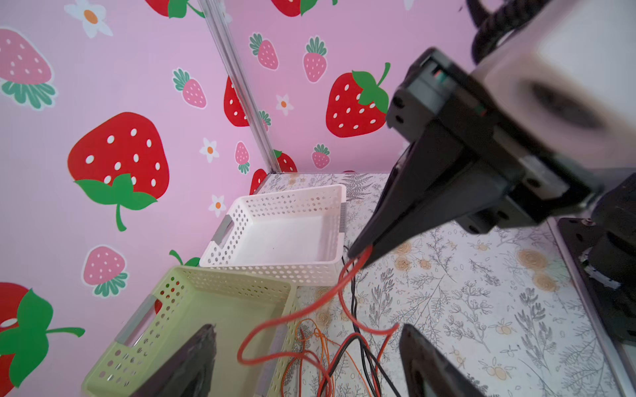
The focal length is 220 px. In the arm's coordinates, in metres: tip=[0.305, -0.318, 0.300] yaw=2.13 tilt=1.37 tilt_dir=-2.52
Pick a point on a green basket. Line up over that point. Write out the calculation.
Green basket: at (228, 299)
Going straight down, the gripper lands: below the picture
Gap right in the picture ≈ -0.258 m
Gap up in the picture ≈ 0.216 m
Picture right, in the arm's axes = (cos(yaw), sin(yaw)) = (cos(2.13), sin(2.13)) = (-0.531, 0.848)
Picture up, in the arm's axes = (-sin(yaw), cos(yaw)) = (-0.848, -0.531)
Move = gap right · picture right + gap up · picture up = -0.258 · (-0.531, 0.848) + 0.216 · (-0.848, -0.531) = (-0.046, -0.333) m
Target = tip + move = (0.305, -0.318) + (-0.046, -0.333) = (0.259, -0.651) m
Length of the move = √((-0.046)² + (-0.333)²) = 0.336 m
Lined up before moving (within 0.02 m)? 0.336 ≥ 0.02, so no
